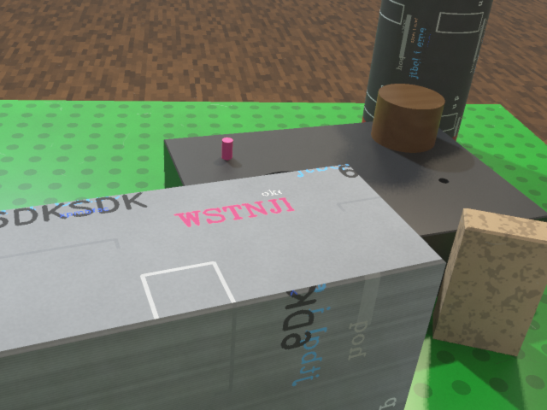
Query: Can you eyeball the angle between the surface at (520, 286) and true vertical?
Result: 0 deg
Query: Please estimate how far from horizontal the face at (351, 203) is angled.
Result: 0 deg
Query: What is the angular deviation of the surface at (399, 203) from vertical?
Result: 90 deg
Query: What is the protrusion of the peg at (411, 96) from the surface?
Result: 22 millimetres
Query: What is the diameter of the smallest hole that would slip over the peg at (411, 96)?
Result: 31 millimetres
